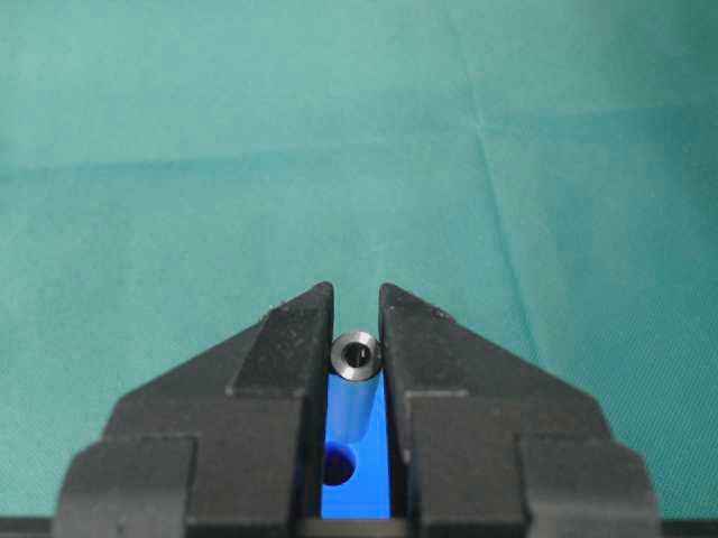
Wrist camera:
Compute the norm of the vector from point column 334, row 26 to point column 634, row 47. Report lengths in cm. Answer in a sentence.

The distance separating point column 334, row 26 and point column 634, row 47 is roughly 15.2 cm.

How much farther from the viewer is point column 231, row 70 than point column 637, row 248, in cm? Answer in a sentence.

How much farther point column 231, row 70 is than point column 637, row 248 from the camera: 4.8 cm.

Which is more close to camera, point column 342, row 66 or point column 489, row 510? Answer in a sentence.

For point column 342, row 66 versus point column 489, row 510, closer to the camera is point column 489, row 510.

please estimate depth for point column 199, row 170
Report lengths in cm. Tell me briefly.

Point column 199, row 170 is at a depth of 32.9 cm.

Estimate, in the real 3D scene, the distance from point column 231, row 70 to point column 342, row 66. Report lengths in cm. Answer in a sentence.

Point column 342, row 66 lies at a distance from point column 231, row 70 of about 5.5 cm.

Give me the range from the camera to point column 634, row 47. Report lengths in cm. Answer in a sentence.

By my estimate, point column 634, row 47 is 36.9 cm from the camera.

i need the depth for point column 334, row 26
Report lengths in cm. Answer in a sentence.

In this image, the depth of point column 334, row 26 is roughly 37.4 cm.

